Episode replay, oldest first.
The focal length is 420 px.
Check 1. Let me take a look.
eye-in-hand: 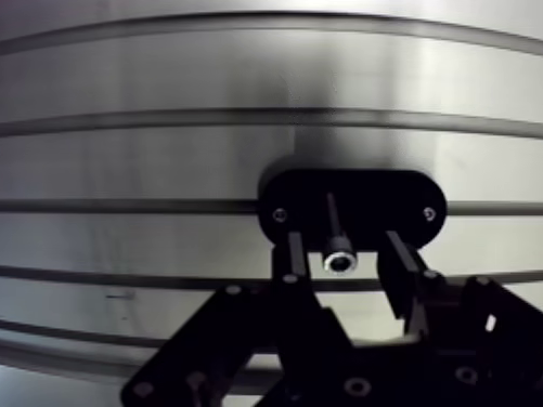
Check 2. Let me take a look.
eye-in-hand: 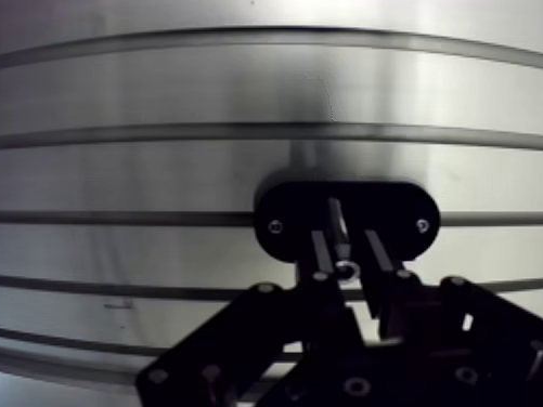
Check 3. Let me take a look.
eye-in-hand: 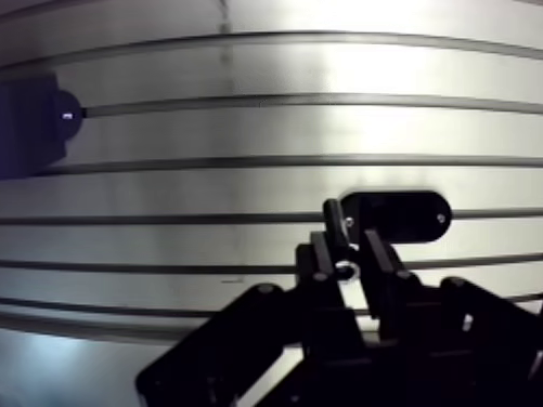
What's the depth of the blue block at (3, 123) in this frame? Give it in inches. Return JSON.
{"answer_in": 10}

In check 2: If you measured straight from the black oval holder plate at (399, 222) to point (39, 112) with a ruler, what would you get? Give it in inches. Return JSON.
{"answer_in": 8}

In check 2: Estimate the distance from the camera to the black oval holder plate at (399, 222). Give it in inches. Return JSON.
{"answer_in": 9}

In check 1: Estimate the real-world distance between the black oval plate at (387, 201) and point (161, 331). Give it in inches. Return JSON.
{"answer_in": 7}

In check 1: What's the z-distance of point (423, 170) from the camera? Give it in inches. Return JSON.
{"answer_in": 9}

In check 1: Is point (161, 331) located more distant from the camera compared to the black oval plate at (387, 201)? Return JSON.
{"answer": true}

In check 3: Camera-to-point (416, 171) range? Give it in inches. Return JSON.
{"answer_in": 13}

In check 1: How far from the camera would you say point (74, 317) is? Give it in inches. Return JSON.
{"answer_in": 10}

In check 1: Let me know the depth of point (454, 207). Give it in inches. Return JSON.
{"answer_in": 9}

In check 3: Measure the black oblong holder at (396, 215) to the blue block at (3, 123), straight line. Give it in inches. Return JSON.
{"answer_in": 13}

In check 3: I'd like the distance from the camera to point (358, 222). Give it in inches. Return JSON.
{"answer_in": 13}

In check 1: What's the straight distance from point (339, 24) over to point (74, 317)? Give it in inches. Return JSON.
{"answer_in": 10}

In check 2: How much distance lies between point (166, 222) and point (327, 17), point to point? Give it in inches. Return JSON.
{"answer_in": 6}

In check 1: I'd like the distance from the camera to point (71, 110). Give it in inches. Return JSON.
{"answer_in": 8}

